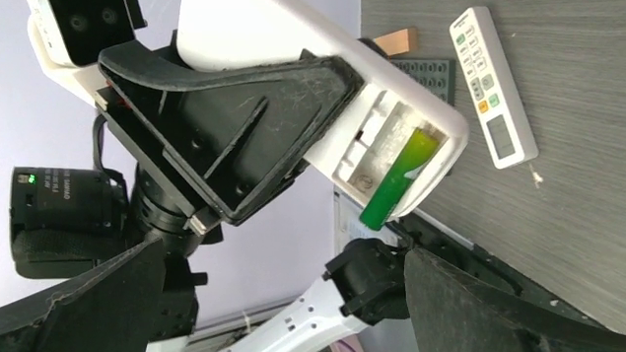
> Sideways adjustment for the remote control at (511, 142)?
right: 0.20m
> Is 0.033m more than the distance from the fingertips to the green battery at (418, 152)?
no
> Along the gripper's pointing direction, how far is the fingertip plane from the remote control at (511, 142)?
~0.20m
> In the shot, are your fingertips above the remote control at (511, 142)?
no
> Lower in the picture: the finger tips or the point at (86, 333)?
the point at (86, 333)
